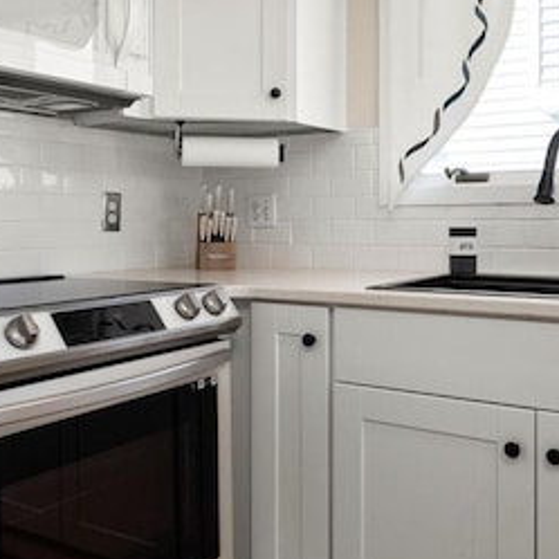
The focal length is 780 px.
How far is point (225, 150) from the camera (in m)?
2.506
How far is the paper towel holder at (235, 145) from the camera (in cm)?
248.2
